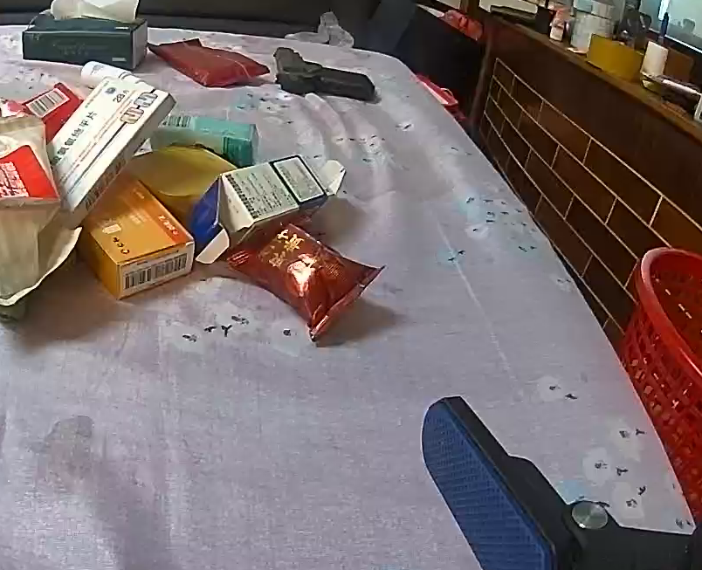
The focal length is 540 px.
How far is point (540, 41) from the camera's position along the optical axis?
1.000m

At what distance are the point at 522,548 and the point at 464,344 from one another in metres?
0.215

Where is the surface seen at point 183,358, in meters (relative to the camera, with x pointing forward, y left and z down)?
(0.234, 0.075, 0.034)

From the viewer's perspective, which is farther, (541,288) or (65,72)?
(65,72)

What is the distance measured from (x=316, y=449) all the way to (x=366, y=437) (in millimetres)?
23

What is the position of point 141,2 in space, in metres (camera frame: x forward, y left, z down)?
(1.408, 0.613, -0.890)

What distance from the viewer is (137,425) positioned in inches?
7.79

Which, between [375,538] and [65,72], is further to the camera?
[65,72]

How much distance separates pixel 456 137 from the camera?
547 mm

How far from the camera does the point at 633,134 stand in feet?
2.475

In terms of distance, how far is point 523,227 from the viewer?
1.340 feet

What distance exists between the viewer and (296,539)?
177mm

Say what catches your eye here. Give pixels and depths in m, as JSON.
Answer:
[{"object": "lilac floral cloth", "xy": [302, 339], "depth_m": 0.263}]

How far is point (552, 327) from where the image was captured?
31.2cm

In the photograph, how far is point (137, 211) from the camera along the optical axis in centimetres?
27.5

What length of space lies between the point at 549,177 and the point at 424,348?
33.20 inches

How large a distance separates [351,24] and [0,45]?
116.2 centimetres

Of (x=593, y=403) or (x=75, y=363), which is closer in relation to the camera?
(x=75, y=363)
